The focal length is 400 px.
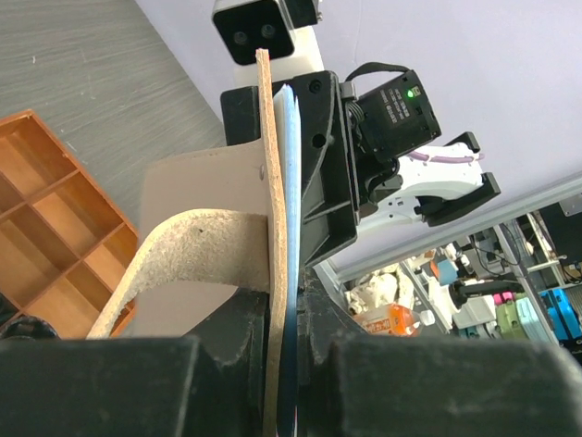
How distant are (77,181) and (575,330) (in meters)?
5.13

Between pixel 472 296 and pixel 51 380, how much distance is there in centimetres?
162.4

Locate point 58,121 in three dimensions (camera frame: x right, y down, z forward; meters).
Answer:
(-0.323, -0.134, 0.548)

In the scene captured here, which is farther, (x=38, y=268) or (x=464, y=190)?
(x=464, y=190)

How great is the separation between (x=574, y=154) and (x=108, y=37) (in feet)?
2.91

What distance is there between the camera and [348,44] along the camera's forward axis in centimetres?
76.7

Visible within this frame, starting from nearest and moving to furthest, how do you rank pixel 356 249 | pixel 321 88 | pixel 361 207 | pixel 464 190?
pixel 321 88, pixel 361 207, pixel 464 190, pixel 356 249

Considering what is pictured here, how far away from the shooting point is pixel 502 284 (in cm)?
136.7

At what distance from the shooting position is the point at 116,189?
22.88 inches

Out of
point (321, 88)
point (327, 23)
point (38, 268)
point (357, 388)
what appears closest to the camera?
point (357, 388)

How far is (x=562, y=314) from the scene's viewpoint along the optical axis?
4.27 meters

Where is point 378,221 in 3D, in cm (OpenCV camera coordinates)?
(13.3, 0.5, 60.9)

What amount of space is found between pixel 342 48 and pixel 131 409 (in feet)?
2.70

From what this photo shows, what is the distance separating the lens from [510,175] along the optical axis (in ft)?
2.66

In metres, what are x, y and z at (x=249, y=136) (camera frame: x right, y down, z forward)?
(-0.024, -0.047, 0.231)

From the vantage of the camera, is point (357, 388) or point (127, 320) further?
point (127, 320)

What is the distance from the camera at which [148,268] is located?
0.348ft

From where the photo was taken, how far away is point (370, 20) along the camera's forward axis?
0.74 metres

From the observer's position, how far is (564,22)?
66.8 centimetres

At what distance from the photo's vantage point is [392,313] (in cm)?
87.4

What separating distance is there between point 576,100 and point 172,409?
2.930ft

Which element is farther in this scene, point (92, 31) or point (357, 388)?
point (92, 31)
